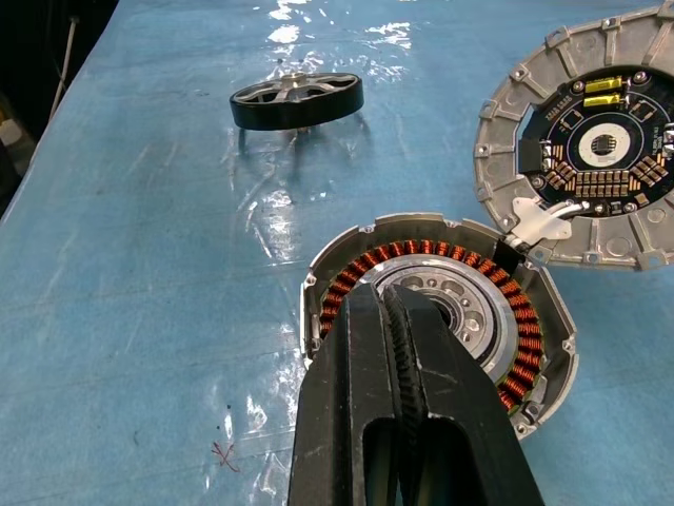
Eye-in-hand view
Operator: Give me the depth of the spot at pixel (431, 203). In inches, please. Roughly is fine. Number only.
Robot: 9
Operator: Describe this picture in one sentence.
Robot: A black gripper reaches over an opened motor with copper windings on a blue, plastic-covered surface, with a black-rimmed spoked wheel and a cover holding a round circuit board nearby.
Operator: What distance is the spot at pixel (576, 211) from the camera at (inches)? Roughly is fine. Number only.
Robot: 6
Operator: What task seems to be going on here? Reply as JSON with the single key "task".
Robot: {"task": "assembling or disassembling an electric motor"}
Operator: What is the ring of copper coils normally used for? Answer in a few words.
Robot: Making a magnetic field in a motor
